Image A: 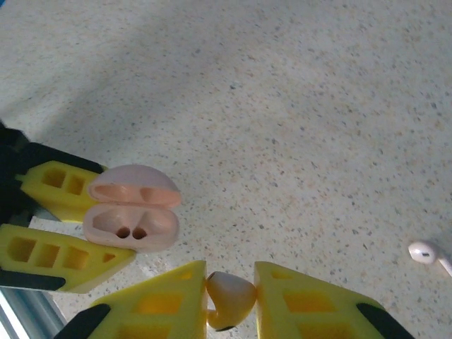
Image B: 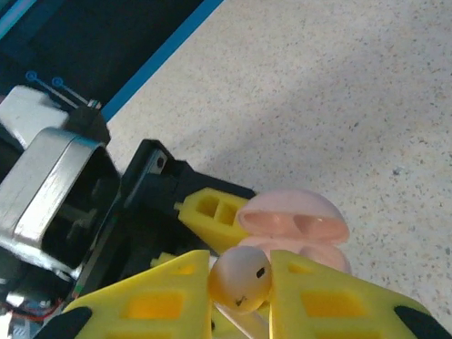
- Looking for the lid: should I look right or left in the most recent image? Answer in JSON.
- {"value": "right"}
